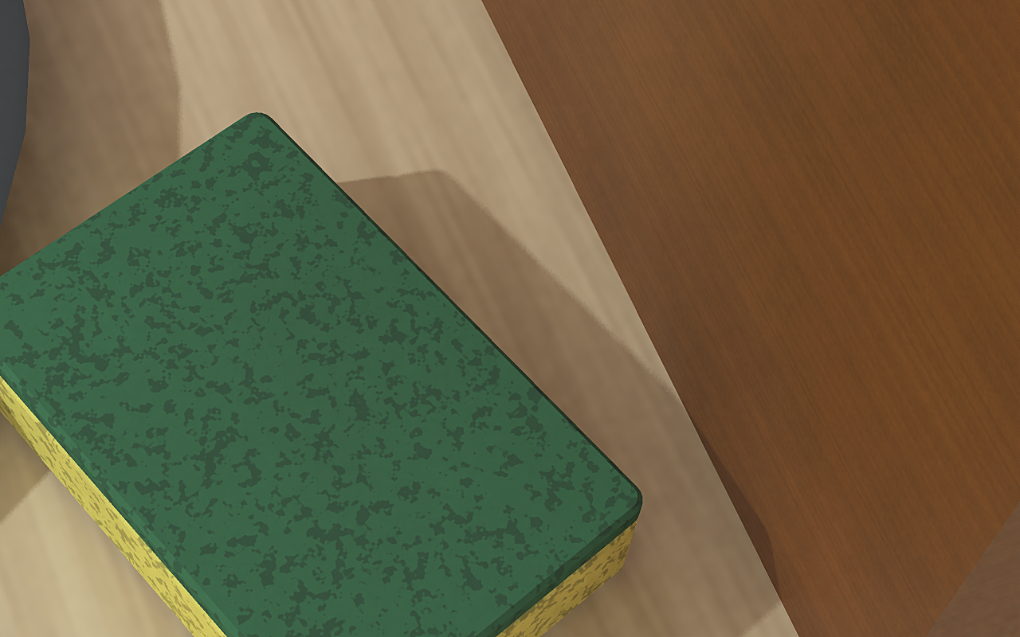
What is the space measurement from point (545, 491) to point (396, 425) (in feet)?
0.090

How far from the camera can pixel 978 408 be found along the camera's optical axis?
26.9 centimetres

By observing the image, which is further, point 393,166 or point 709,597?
point 393,166

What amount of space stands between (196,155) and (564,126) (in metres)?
0.074

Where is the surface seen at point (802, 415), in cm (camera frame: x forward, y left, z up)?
(32.8, -4.7, -1.6)

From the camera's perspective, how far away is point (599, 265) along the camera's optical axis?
396 mm

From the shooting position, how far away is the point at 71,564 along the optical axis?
14.09 inches

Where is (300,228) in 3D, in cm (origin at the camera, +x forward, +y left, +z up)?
(36.3, 3.7, 1.6)

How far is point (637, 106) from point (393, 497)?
0.081 m

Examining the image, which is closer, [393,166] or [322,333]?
[322,333]

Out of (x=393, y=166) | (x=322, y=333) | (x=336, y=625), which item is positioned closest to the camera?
(x=336, y=625)

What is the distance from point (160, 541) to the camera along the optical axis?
331mm

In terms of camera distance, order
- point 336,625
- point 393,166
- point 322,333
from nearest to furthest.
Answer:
point 336,625, point 322,333, point 393,166

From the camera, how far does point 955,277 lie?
264 mm

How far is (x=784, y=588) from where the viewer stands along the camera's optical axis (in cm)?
36.1

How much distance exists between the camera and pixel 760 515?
1.184 feet

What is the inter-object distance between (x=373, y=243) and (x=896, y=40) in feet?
0.420

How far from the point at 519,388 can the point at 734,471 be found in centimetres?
4.5

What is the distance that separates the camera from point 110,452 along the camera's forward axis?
1.110 feet

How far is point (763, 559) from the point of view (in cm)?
36.7

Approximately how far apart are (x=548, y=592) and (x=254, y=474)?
5.2 centimetres

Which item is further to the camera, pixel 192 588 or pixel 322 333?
pixel 322 333

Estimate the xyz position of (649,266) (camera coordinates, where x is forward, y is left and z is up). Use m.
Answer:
(0.377, -0.026, 0.010)
